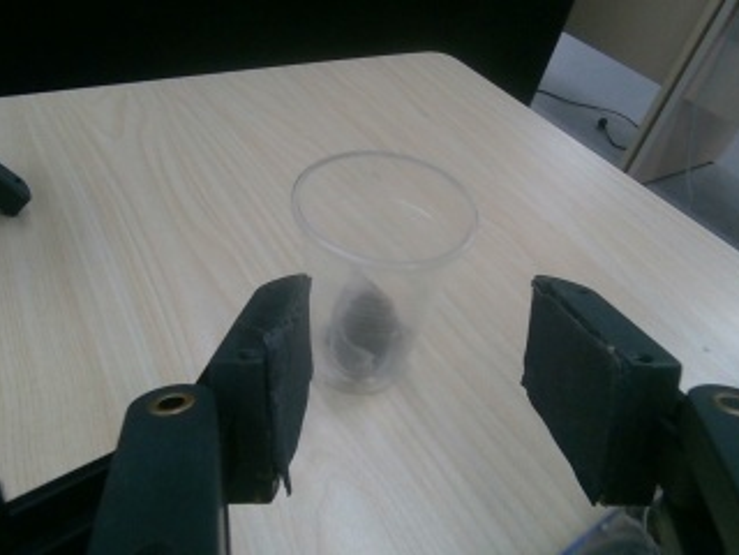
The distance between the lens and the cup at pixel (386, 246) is 226 mm.
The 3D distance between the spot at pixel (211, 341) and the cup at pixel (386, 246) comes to 99 mm.
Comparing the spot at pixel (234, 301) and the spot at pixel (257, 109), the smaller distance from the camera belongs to the spot at pixel (234, 301).
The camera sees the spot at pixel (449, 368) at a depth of 253 mm.
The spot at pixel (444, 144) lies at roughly 411 mm from the camera.
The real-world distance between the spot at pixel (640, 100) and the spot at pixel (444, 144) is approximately 2101 mm.
